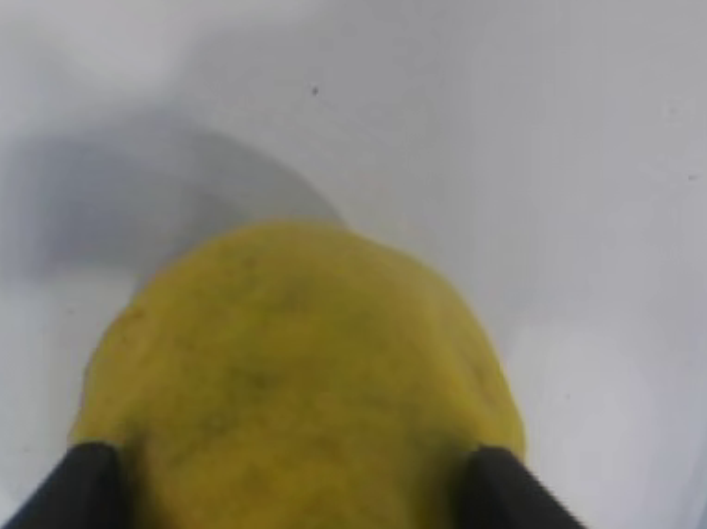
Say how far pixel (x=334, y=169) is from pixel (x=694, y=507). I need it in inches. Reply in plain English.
The distance separating pixel (x=334, y=169) and pixel (x=694, y=507) is roughly 4.2 in.
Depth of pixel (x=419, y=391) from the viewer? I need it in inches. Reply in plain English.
From where the picture was taken, pixel (x=419, y=391) is about 4.7 in away.
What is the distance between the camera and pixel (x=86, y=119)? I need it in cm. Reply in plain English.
Pixel (x=86, y=119) has a depth from the camera of 15.4 cm.
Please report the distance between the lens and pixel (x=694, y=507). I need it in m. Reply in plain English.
Relative to the camera, pixel (x=694, y=507) sits at a depth of 0.201 m.
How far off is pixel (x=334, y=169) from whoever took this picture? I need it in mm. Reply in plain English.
The camera sees pixel (x=334, y=169) at a depth of 168 mm.
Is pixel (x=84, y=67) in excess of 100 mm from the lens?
Yes.
